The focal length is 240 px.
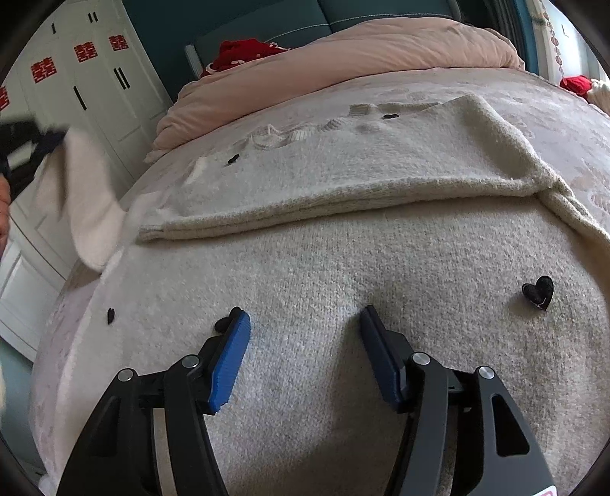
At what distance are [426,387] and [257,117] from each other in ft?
2.221

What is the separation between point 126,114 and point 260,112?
1.346 m

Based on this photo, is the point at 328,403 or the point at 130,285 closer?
the point at 328,403

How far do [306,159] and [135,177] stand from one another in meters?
1.566

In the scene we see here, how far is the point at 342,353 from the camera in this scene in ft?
0.312

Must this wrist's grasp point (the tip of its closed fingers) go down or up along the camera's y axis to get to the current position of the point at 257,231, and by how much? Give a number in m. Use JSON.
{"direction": "up", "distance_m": 0.054}

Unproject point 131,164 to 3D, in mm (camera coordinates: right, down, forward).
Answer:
(-1166, -610, 1169)

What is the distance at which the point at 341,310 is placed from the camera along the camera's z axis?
0.109 metres

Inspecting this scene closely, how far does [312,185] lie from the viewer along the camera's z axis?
0.590 ft

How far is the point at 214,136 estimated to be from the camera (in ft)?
1.937

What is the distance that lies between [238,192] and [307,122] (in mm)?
246

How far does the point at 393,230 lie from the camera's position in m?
0.128

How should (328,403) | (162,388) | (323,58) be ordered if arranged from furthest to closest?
(323,58)
(328,403)
(162,388)

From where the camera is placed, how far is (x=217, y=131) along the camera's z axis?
0.629m

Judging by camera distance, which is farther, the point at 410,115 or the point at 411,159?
the point at 410,115

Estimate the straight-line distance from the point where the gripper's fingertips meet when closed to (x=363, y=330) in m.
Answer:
0.040

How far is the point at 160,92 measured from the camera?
1.342 metres

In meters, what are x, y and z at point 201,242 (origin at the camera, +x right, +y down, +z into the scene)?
(-0.089, -0.012, 0.188)

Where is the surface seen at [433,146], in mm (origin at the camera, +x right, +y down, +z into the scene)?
(110, -94, 166)

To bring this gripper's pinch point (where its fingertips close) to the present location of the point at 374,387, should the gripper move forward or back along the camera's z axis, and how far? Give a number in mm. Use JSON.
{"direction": "back", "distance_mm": 48}

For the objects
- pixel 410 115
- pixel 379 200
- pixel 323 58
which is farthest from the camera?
pixel 323 58

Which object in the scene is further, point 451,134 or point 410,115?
point 410,115

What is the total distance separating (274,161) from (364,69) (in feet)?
2.086

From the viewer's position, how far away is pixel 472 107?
0.174 meters

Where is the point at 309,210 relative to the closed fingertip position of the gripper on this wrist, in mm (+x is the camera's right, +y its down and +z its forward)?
(1, -67, 28)

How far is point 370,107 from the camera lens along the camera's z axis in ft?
0.886

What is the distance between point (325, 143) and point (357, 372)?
0.220 m
